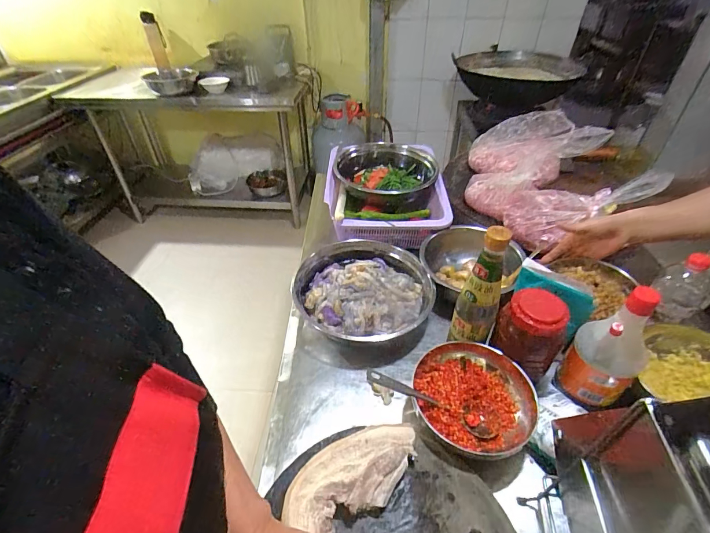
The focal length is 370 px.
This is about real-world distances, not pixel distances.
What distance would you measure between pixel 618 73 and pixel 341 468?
8.603 ft

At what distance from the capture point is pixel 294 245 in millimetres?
2151

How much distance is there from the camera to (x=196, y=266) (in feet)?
6.838

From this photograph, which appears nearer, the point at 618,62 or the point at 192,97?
the point at 192,97

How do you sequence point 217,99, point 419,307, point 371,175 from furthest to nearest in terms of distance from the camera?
1. point 217,99
2. point 371,175
3. point 419,307

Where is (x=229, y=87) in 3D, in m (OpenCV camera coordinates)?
(-0.647, -0.920, 1.889)

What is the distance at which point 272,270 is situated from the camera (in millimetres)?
2006

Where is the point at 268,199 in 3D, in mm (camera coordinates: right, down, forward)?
(-503, -388, 2124)

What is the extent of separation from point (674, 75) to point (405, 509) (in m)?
2.445

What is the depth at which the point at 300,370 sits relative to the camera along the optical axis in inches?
24.70

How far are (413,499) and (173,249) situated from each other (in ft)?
6.901

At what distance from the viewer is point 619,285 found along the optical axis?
2.175ft

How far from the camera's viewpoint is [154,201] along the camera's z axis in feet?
7.656

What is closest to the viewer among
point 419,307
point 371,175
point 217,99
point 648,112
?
point 419,307

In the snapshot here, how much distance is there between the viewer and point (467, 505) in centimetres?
44.1

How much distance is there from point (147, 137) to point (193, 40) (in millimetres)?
702

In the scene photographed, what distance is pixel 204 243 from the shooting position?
220.7cm

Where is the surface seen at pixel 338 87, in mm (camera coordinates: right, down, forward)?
(-123, -1302, 2666)

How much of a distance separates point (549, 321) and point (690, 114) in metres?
2.252

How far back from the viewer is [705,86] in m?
1.812

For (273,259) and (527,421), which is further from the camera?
(273,259)

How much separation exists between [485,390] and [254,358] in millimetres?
1263

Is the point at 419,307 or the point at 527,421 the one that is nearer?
the point at 527,421
